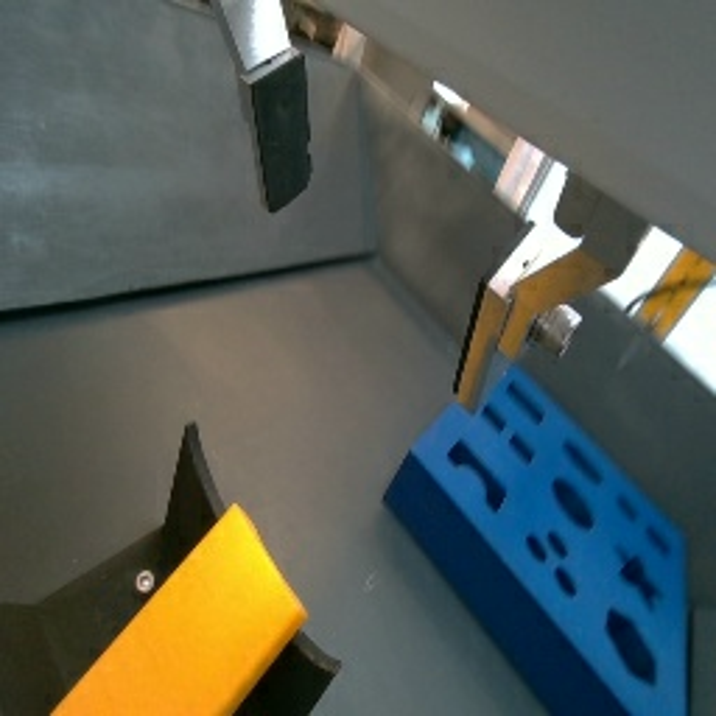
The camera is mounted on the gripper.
Comparing how far the spot at x=37, y=295 and the spot at x=124, y=549 are from the camera, the farther is the spot at x=37, y=295.
The picture puts the spot at x=88, y=169 at a depth of 0.35 metres.
Measured from the camera, the spot at x=227, y=462 is 0.32 metres away.
The spot at x=504, y=415 appears at a camera distance of 0.43 metres.
The distance from the camera to the spot at x=488, y=448 is 0.39 metres.
The spot at x=555, y=37 appears at a camera distance of 0.06 metres.
distance from the spot at x=488, y=448 to the spot at x=555, y=37 is roughly 0.35 metres
